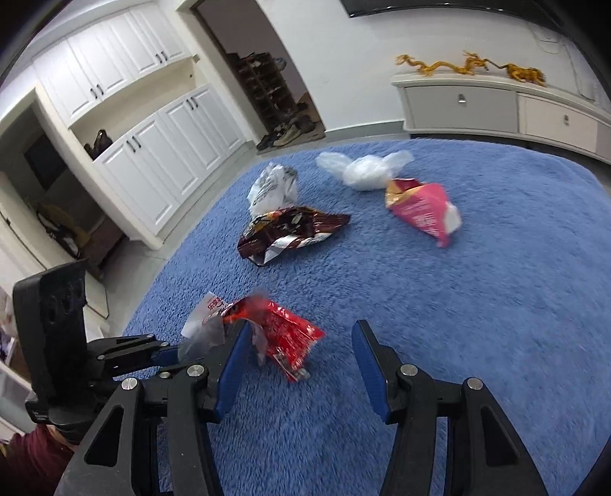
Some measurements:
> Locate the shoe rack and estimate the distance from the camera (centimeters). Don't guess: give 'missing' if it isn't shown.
x=266, y=90, 229.4 cm
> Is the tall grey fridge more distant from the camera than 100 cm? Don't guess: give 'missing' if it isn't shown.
missing
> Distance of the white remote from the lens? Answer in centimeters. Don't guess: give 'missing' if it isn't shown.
missing
